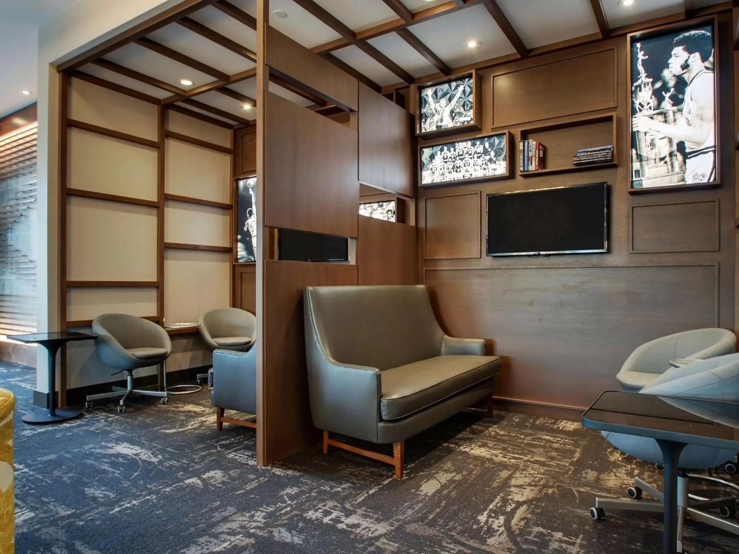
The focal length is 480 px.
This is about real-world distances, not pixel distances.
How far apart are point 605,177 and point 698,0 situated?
4.56 feet

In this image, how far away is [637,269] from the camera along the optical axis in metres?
3.89

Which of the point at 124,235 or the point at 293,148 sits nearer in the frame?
the point at 293,148

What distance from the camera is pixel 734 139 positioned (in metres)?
3.47

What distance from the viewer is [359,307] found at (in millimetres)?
3627

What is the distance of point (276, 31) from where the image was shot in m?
3.15

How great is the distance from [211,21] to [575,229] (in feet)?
11.5

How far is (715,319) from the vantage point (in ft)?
11.8

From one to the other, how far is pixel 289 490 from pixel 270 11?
3.49m

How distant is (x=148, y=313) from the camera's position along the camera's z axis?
5.41m

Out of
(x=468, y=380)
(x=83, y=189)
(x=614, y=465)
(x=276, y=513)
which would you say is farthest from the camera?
(x=83, y=189)

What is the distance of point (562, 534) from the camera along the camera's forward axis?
2187 mm

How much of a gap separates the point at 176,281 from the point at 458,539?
464cm

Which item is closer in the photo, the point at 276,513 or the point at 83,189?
the point at 276,513

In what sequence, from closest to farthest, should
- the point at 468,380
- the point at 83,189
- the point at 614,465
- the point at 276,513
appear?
the point at 276,513 → the point at 614,465 → the point at 468,380 → the point at 83,189

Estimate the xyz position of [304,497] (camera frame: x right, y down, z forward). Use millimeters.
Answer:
(-352, 1203, 2596)

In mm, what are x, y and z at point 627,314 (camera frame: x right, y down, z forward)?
(2126, 307, 3911)

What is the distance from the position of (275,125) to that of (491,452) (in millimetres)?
2655

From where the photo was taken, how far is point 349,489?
270 cm

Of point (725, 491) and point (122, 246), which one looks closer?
point (725, 491)

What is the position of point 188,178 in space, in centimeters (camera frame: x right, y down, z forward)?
(-224, -122, 587)

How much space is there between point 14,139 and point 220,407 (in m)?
5.55

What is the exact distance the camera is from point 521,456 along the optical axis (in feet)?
10.5
